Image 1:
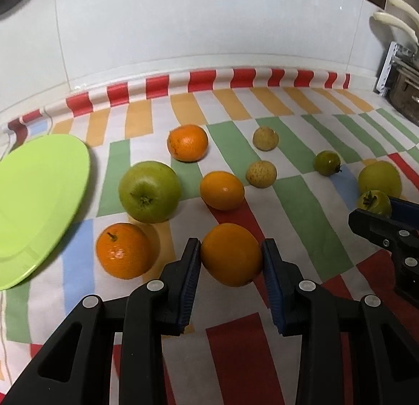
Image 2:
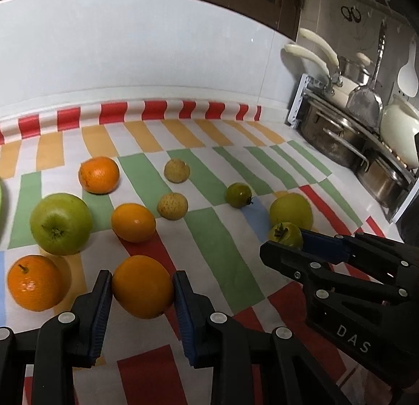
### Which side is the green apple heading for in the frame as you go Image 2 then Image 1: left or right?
right

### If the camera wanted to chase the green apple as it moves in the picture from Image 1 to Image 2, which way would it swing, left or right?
left

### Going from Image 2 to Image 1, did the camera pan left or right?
left

